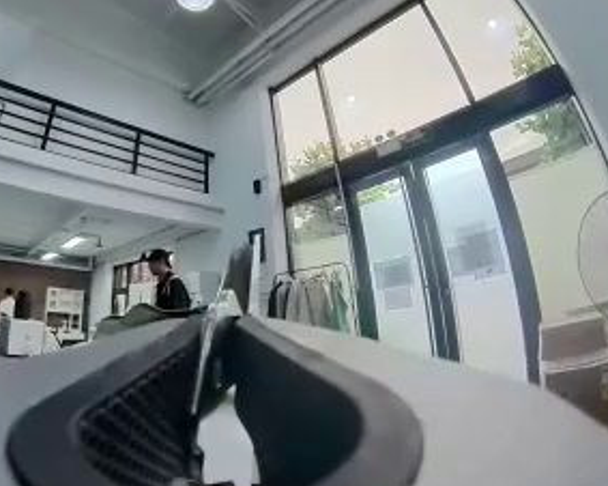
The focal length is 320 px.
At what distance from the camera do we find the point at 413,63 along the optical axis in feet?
11.51

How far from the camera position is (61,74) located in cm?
327.2

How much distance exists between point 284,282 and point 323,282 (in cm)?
44.2

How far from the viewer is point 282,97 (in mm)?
4771

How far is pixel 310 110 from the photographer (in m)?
4.41

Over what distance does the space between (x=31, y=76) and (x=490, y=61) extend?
5.68 meters

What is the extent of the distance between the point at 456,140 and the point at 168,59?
4747 millimetres

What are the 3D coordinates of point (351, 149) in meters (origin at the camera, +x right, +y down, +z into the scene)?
(0.613, -1.131, 3.978)

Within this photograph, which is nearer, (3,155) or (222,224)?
(3,155)

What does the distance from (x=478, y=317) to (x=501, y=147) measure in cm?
158.4

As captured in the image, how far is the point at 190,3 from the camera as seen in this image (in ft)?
11.09

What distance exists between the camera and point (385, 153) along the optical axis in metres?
3.63

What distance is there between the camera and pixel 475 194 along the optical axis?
123.64 inches

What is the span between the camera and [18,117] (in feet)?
8.94

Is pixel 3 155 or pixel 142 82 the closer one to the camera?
pixel 3 155

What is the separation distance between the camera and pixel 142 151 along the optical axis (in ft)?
13.95

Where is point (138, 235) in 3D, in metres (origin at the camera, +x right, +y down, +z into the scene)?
(-3.215, -0.038, 5.888)

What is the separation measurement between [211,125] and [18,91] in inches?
129.79

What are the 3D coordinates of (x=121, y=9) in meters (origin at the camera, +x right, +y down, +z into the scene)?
(-2.988, -3.898, 3.940)

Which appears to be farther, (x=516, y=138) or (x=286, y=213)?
(x=286, y=213)

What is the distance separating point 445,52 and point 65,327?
944.4 cm
